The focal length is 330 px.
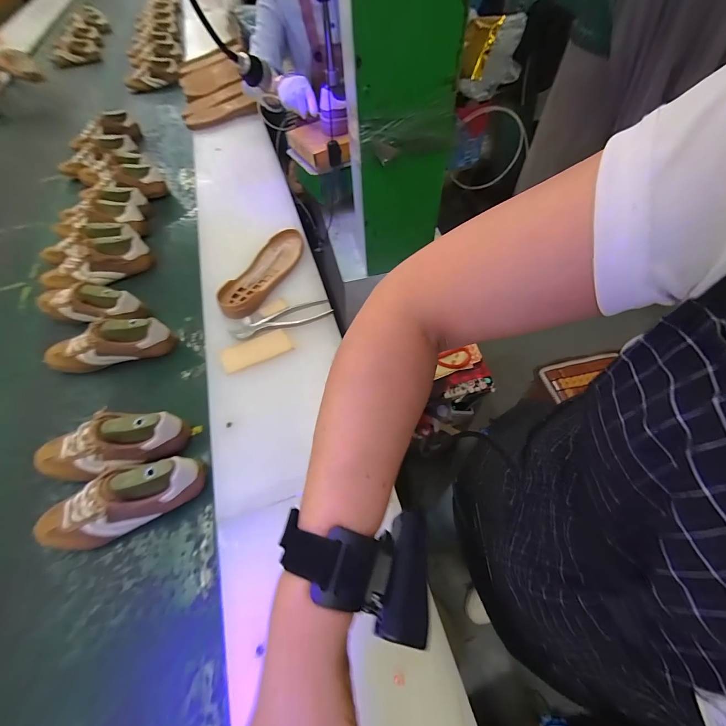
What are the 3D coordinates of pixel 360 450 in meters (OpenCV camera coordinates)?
(-0.001, 0.051, 0.190)

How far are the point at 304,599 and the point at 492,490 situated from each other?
340 mm

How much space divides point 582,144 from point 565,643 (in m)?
1.535

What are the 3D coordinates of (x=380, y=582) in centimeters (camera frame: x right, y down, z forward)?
(1.0, 12.8, 19.0)

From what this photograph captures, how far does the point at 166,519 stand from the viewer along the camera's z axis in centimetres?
49.9

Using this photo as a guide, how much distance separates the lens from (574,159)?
1247 millimetres

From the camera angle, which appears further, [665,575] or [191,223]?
[191,223]

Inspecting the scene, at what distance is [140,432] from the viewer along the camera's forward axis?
50.8 cm

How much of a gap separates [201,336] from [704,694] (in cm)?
77.0

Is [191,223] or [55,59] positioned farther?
[55,59]

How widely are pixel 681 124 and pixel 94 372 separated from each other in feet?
2.840

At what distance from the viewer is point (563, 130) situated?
47.51 inches

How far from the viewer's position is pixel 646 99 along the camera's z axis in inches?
42.68

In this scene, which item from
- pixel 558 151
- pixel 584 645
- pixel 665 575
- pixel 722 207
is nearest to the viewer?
pixel 722 207

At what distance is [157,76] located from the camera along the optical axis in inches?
60.36

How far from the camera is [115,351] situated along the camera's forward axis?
633 mm

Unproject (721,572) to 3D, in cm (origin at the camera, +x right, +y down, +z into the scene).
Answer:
(14.3, 8.4, 13.1)

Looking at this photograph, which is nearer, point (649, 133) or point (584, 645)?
point (649, 133)

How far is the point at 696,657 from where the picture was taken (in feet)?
0.520

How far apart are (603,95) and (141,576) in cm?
178.6

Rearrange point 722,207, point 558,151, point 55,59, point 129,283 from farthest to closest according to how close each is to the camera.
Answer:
point 55,59
point 558,151
point 129,283
point 722,207

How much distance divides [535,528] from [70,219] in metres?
1.252

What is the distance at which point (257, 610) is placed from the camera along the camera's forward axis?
393 mm
